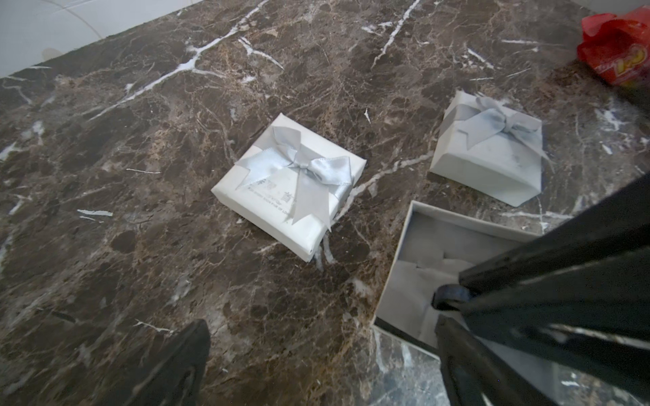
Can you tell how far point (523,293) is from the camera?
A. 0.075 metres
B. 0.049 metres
A
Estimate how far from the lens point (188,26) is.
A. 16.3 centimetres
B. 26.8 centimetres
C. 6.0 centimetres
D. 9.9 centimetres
B
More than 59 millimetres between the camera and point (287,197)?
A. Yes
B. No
A
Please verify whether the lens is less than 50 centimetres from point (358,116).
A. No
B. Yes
B
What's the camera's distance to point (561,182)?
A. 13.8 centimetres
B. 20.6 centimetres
B
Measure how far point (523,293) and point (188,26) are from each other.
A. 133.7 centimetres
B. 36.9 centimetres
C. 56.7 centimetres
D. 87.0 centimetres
B
